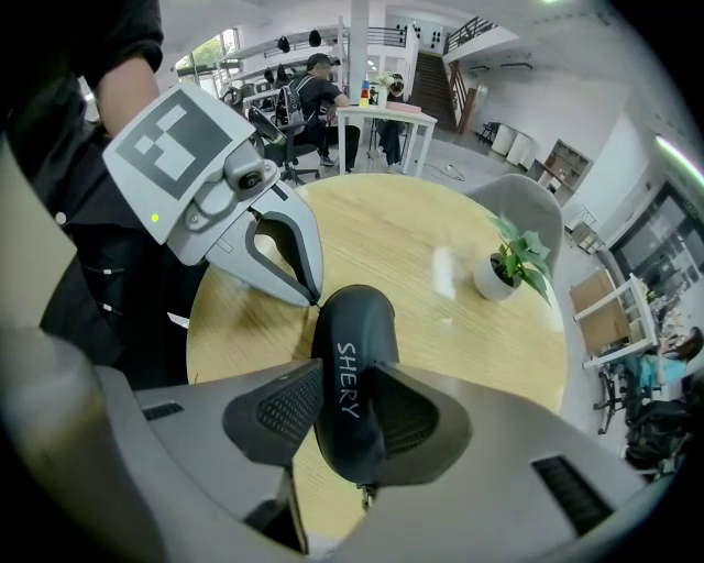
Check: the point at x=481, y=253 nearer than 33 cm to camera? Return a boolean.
true
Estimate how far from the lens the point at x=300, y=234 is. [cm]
roughly 14 cm
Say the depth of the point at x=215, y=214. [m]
roughly 0.09 m
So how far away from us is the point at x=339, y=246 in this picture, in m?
roughly 0.23 m
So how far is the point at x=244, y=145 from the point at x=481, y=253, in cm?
roughly 33 cm
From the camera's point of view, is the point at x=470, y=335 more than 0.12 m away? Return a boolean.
true
